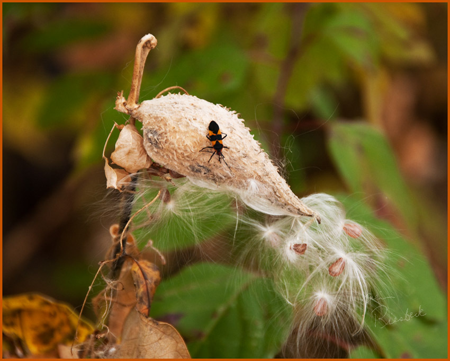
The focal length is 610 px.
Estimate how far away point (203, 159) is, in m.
0.220
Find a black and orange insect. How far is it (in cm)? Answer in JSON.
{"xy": [216, 141], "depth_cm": 21.7}
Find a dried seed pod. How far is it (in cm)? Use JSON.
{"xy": [189, 137], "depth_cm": 21.9}
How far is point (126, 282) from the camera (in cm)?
25.0
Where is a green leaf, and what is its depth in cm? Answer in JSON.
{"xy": [403, 296], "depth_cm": 29.5}
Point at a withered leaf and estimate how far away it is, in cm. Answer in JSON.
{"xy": [119, 301], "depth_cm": 25.2}
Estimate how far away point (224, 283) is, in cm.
32.1
